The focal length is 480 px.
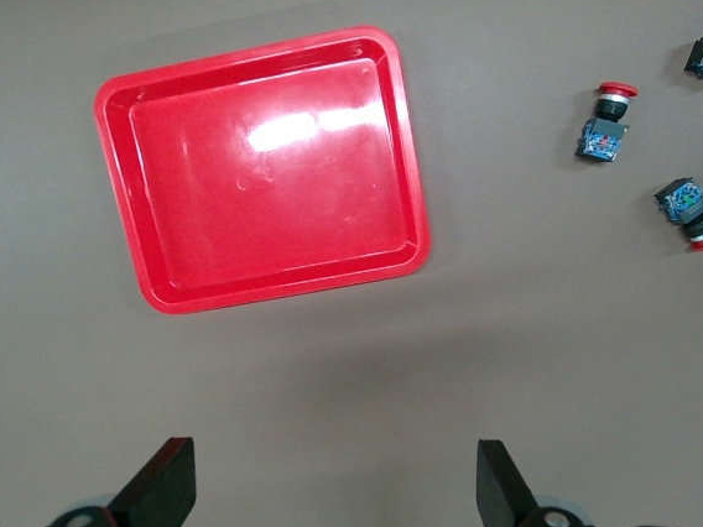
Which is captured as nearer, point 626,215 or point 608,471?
point 626,215

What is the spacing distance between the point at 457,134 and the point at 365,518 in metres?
0.488

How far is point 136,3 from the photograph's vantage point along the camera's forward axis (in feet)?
1.738

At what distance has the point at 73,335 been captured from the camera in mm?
596

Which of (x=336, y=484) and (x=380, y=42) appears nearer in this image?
(x=380, y=42)

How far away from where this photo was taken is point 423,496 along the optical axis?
0.598 meters

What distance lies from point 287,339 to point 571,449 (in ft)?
1.225

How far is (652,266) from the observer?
1.759 feet

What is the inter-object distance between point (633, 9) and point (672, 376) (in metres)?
0.418

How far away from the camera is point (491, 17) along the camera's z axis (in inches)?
19.98

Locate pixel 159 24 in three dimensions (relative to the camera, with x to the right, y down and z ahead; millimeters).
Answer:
(-211, -262, 532)

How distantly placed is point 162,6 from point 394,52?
0.853 ft

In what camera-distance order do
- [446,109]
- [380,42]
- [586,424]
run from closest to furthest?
[380,42]
[446,109]
[586,424]

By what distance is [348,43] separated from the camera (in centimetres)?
49.8

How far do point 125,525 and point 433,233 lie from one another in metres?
0.468

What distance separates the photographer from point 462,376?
0.571 metres

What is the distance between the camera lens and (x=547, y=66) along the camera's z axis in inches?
20.13

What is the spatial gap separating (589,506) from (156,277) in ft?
1.972

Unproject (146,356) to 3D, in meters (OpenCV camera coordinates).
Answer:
(-0.251, 0.115, 0.594)

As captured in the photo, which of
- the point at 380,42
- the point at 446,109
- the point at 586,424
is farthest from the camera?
the point at 586,424

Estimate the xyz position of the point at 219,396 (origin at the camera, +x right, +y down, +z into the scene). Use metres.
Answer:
(-0.163, 0.165, 0.595)

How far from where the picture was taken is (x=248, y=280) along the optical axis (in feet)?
1.858
